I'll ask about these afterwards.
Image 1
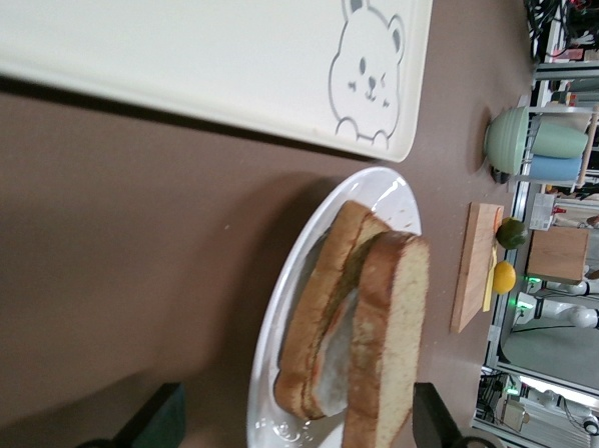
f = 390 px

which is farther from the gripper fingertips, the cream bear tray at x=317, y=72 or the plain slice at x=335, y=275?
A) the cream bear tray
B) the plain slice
A) the cream bear tray
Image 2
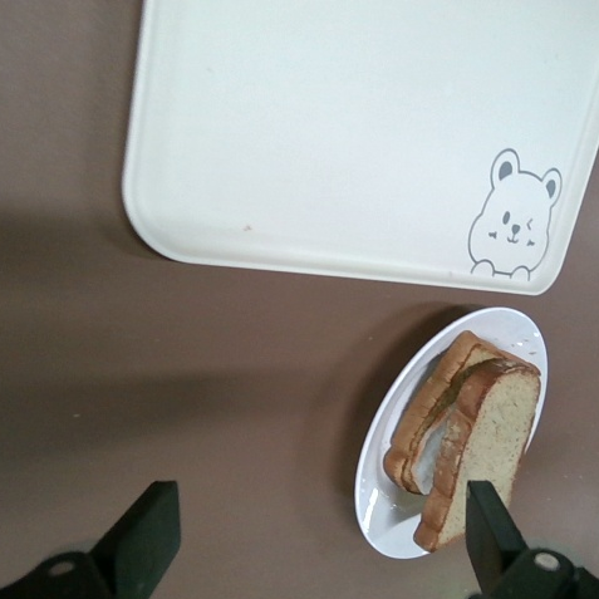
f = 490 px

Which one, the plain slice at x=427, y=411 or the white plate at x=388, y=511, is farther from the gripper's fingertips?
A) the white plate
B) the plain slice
A) the white plate
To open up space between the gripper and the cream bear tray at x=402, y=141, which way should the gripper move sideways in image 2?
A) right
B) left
B) left
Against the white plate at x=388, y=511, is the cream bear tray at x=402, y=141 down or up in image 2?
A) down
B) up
B) up
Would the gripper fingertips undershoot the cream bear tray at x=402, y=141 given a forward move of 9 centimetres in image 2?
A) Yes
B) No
A) Yes
